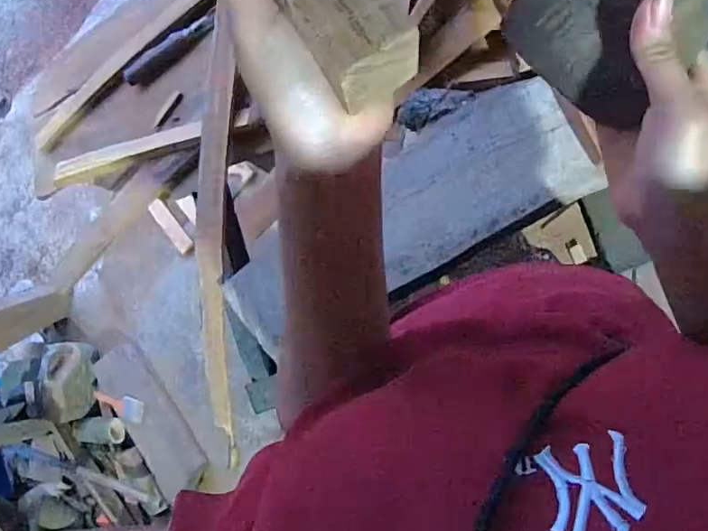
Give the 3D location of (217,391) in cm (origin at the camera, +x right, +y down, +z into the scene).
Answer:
(-20.0, 17.8, 76.7)

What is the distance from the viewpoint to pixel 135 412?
60.83 inches

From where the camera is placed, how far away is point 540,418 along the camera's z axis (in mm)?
233

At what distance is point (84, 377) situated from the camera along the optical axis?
4.960 ft

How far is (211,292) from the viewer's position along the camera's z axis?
0.756m

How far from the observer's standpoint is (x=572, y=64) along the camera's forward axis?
0.749ft

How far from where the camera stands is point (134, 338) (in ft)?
5.307

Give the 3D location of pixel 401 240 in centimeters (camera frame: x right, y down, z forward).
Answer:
(5.9, -3.1, 69.0)

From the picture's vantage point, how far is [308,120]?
0.728ft

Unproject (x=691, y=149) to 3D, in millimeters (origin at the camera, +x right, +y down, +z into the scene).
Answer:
(136, -48, 193)

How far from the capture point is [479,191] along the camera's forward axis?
0.667 meters

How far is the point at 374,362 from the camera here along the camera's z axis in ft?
0.937
